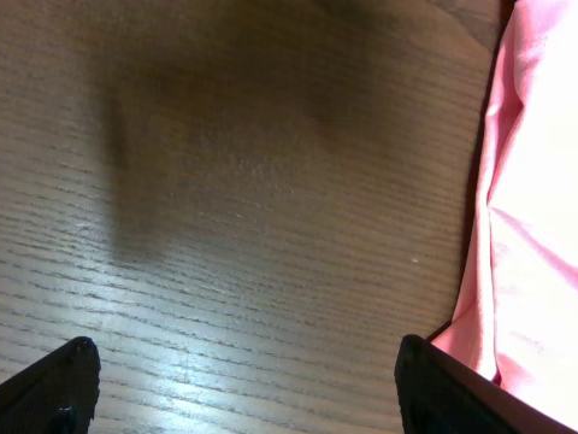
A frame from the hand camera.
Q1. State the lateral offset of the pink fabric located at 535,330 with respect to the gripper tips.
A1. right: 14.0 cm

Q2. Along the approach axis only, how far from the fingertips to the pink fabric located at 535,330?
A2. 7.0 cm

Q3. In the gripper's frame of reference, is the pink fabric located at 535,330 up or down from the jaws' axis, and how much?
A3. down: 5.6 cm

